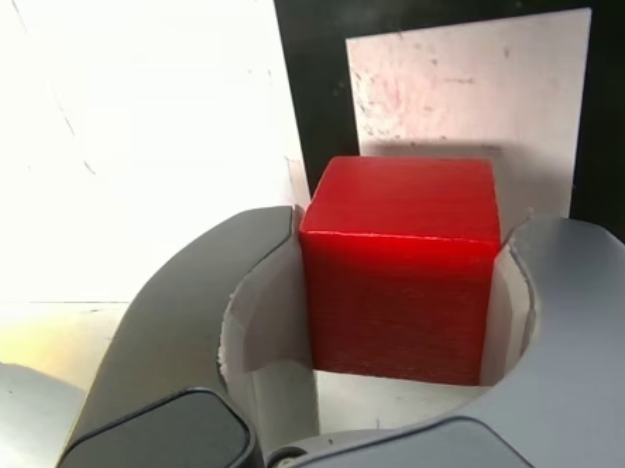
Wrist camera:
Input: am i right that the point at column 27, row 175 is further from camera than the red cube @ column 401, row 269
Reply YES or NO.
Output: YES
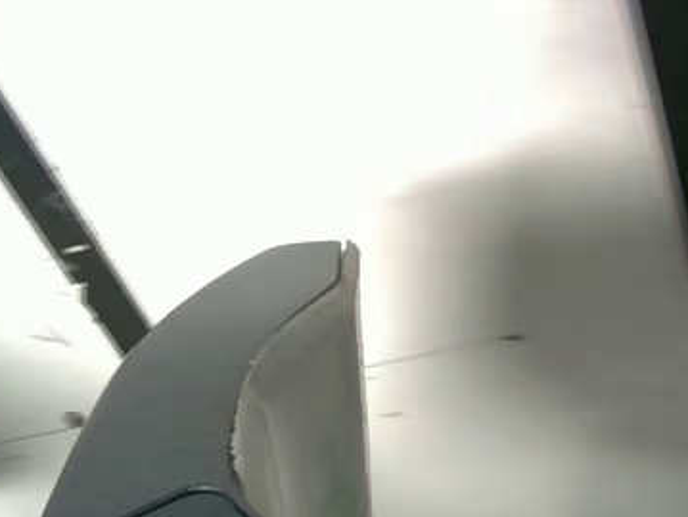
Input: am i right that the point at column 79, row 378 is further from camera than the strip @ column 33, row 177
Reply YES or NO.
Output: YES
